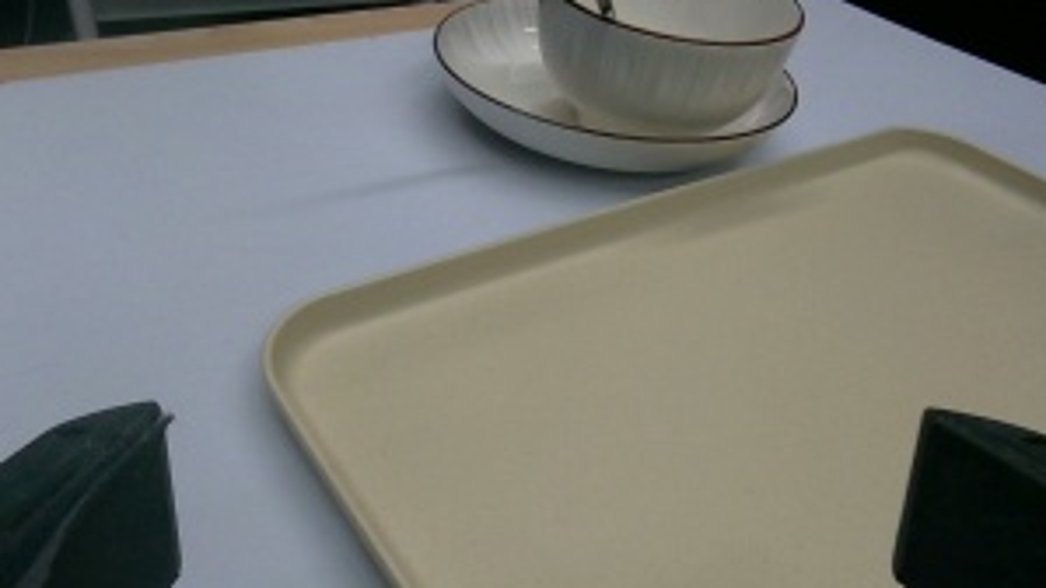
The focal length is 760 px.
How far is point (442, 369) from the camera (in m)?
0.24
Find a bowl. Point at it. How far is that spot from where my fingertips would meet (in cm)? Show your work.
Where the fingertips would meet: at (527, 446), depth ≈ 11.4 cm
Bowl: at (669, 64), depth ≈ 29.9 cm
Forward = object depth - fingertip depth = 29.9 - 11.4 = 18.5 cm
Right of the fingertips ≈ 7.2 cm
Down from the fingertips ≈ -13.8 cm
Total distance = √(forward² + right² + down²) = √(18.5² + 7.2² + (-13.8)²) = 24.2 cm
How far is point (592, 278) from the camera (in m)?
0.29
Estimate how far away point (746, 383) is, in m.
0.26
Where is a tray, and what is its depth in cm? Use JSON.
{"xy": [603, 407], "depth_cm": 23.9}
